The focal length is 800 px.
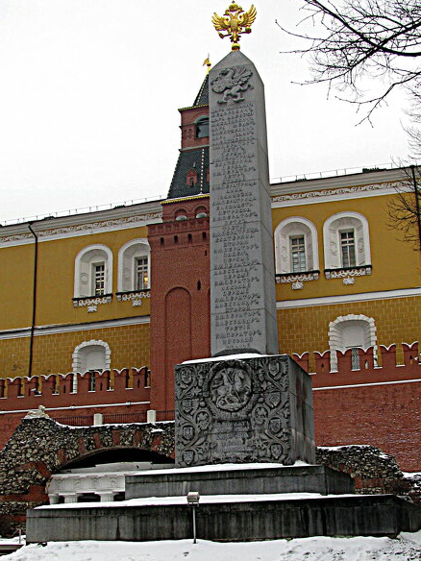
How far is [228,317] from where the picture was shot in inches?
477

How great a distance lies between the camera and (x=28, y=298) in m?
39.1

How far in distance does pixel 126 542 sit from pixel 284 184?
1096 inches

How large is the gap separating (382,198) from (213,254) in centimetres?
2361

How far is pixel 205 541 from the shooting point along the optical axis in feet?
31.1

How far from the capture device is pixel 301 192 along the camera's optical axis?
36052 mm

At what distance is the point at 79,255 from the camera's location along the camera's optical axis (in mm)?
38900

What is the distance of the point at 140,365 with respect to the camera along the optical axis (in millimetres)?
35328

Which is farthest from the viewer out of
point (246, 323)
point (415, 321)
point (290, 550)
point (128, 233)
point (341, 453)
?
point (128, 233)

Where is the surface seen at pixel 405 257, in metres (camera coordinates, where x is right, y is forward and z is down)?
(8.13, 33.27, -0.95)

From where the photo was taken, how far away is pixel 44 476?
2466cm

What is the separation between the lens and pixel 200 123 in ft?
128

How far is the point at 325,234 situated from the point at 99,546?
26.5 m

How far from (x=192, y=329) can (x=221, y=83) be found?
19208 mm

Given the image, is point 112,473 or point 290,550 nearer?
point 290,550

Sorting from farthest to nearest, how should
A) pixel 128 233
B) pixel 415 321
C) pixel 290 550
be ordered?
pixel 128 233
pixel 415 321
pixel 290 550

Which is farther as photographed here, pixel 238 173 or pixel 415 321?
pixel 415 321

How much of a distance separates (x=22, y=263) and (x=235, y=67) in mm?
28488

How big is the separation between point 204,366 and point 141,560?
323 cm

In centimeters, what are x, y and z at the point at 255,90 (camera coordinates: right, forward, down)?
(73, 1309, -306)

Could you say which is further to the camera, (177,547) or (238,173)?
(238,173)

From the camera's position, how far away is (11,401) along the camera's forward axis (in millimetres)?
30055

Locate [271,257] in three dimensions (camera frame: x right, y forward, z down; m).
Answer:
(0.98, 12.87, -0.36)
